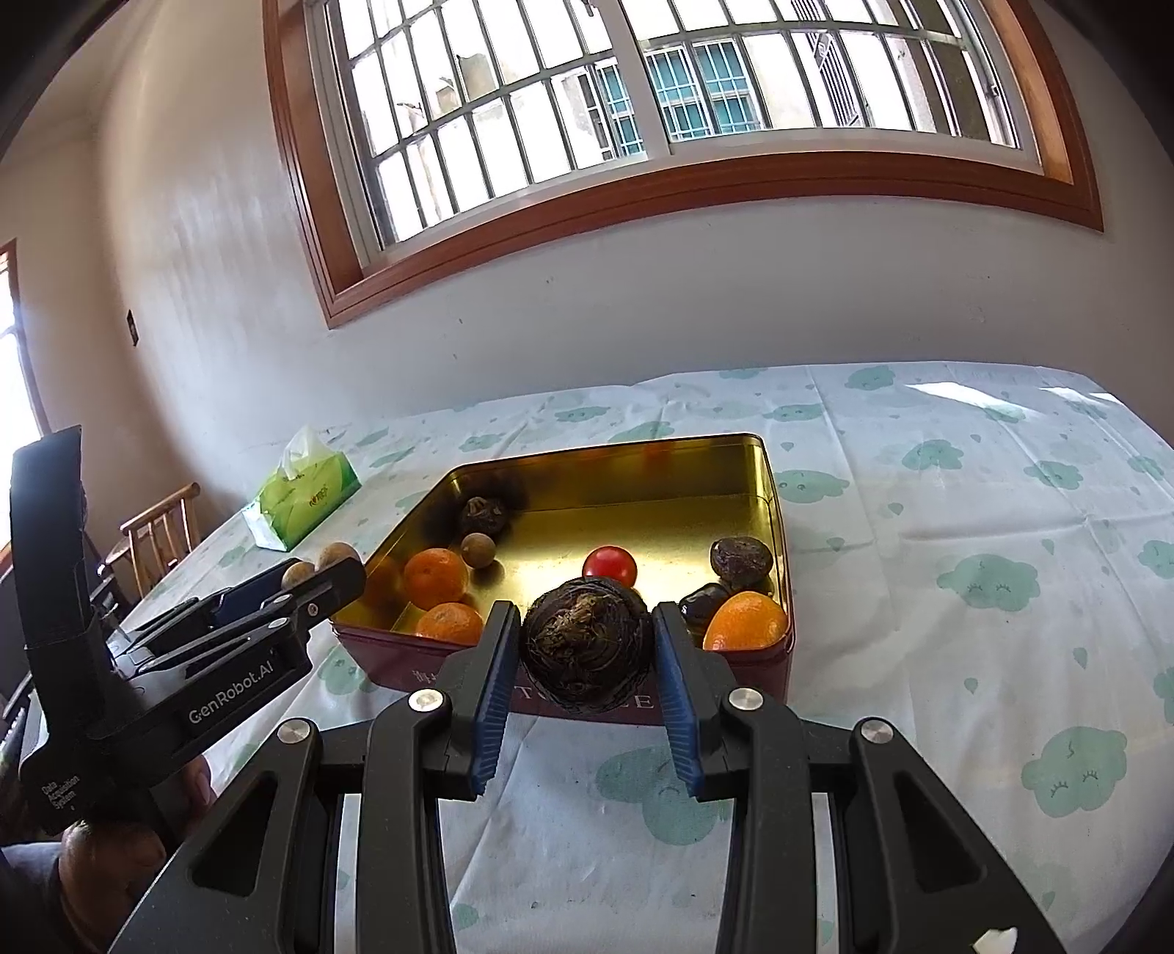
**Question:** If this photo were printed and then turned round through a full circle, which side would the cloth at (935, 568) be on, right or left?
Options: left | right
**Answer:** right

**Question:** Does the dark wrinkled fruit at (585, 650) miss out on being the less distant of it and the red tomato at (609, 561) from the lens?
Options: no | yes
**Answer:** no

